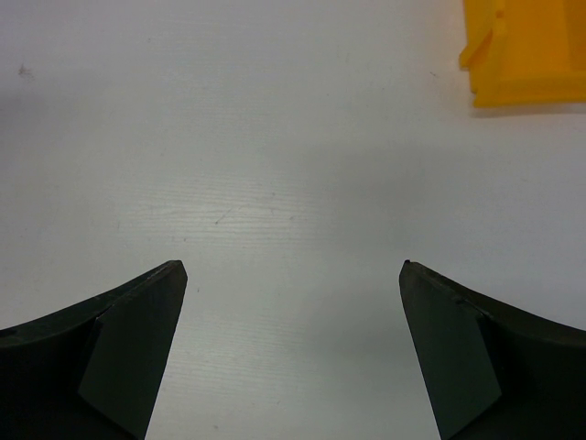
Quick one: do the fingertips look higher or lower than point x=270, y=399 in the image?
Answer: higher
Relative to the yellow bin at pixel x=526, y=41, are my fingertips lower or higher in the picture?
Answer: lower
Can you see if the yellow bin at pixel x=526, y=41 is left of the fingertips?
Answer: no
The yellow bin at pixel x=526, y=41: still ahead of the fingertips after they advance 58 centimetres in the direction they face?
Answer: no
